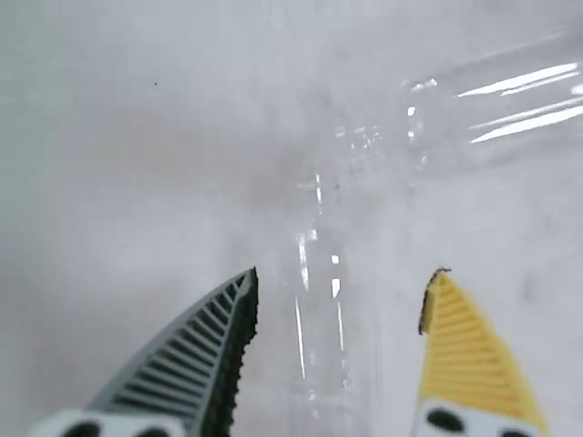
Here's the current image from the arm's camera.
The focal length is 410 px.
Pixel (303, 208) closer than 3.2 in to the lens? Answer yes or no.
No.
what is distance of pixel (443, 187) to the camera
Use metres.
0.161 m.
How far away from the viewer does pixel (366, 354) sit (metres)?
0.182 m.
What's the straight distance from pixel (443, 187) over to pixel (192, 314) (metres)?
0.108 m.
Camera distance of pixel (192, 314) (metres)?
0.104 m.
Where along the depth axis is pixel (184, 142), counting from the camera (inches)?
6.5 in.
